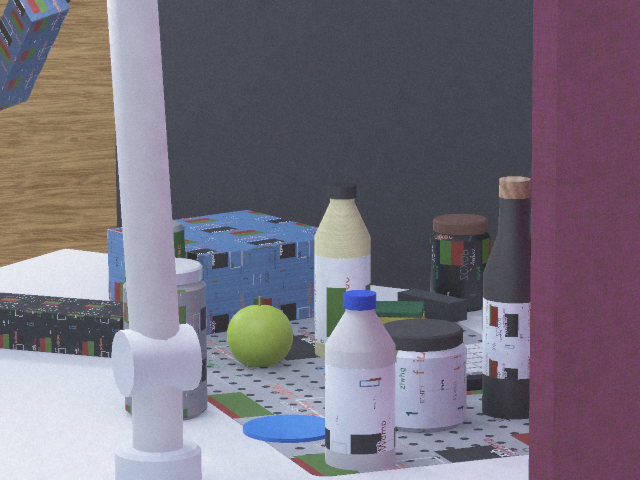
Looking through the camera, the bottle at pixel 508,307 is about 2.80 meters away.
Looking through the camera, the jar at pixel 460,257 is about 3.27 meters away.
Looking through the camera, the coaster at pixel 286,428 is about 2.77 meters away.
